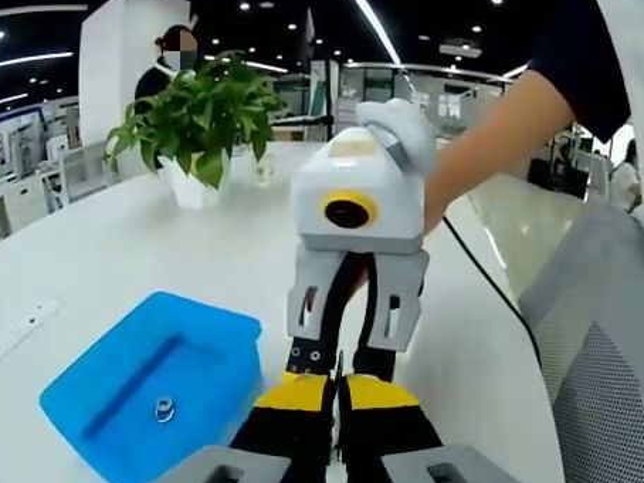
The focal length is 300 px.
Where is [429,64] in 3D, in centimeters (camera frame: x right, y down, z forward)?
(201.8, -339.5, 476.2)

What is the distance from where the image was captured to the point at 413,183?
0.15 m

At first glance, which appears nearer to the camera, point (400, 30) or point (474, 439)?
point (474, 439)

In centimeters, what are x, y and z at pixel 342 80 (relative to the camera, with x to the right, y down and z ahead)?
(37.4, -311.9, 520.9)

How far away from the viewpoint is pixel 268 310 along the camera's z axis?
0.32 meters

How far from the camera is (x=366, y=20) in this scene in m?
3.80

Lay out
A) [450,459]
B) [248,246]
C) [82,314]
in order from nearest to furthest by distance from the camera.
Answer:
[450,459], [82,314], [248,246]

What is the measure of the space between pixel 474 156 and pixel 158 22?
377.7cm

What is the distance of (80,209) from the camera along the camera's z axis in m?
0.69

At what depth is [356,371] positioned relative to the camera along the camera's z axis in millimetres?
152

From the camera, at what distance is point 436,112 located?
506.0 centimetres

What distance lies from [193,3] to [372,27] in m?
2.87

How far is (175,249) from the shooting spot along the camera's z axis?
45.2 cm

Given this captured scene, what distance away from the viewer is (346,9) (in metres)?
3.46

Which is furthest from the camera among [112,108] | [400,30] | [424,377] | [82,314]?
[400,30]

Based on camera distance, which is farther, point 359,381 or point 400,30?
point 400,30

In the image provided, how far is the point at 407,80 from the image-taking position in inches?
194.20

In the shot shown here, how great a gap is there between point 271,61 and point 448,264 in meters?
5.53

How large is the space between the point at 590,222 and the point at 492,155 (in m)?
0.17

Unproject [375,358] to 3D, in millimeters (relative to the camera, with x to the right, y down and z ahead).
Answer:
(29, 64, 153)

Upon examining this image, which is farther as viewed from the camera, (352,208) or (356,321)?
(356,321)

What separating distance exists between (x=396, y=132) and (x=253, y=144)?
0.51 metres

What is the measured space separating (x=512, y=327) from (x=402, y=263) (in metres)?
0.21
